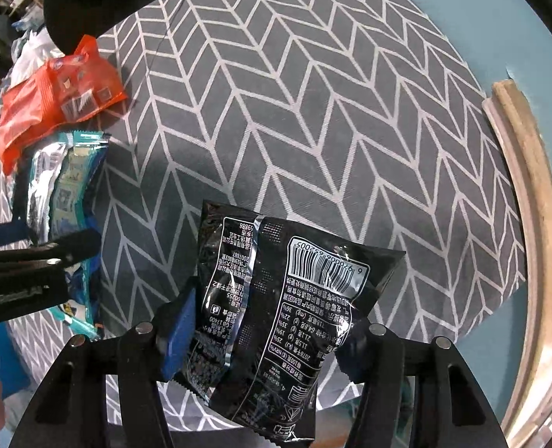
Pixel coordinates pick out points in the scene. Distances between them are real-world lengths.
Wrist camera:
A straight line from the point at (339, 42) to the point at (291, 154) would be 0.099 m long.
The depth of the point at (291, 154) is 0.136 m.
The estimated distance from the point at (300, 172) to the point at (133, 124) is 0.124 m.
The point at (401, 47) and the point at (161, 166) sit about 0.204 m from each other.
The distance between the lens and the point at (161, 166) is 0.140 m.
The depth at the point at (339, 42) is 0.132 m.
The estimated depth of the point at (398, 136) from the camera is 0.134 m.
